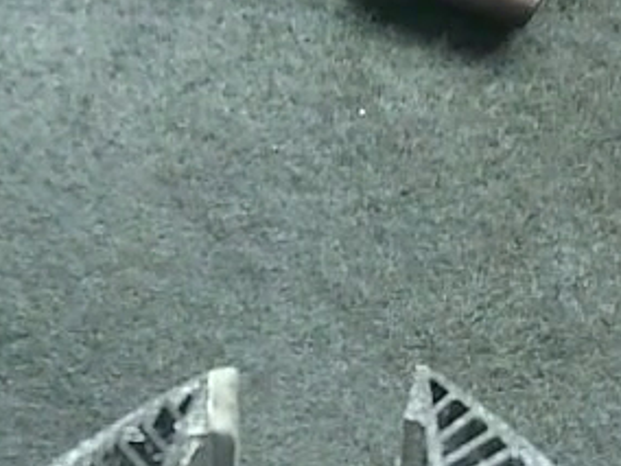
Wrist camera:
<question>From the camera, how far is the point at <440, 224>?</question>
<answer>16.9 cm</answer>
<question>From the camera, how far is the point at <521, 130>?</question>
<answer>17.7 cm</answer>
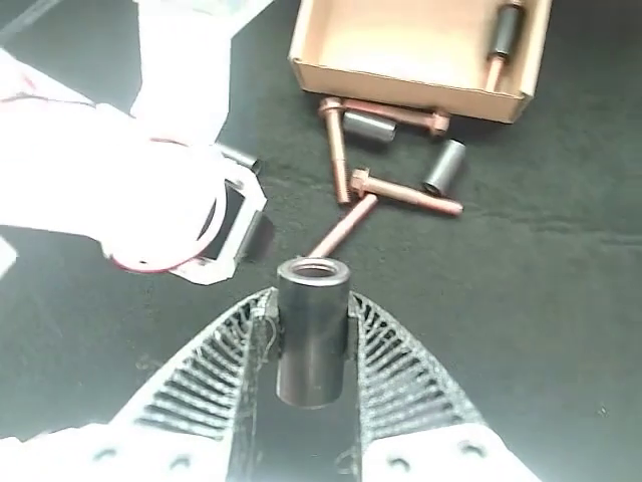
<question>From the camera, how far is the brown cardboard box seen at <401, 84>?</question>
<answer>29.0 cm</answer>
<question>From the camera, how far is the point at <506, 198>?</question>
<answer>30.2 cm</answer>
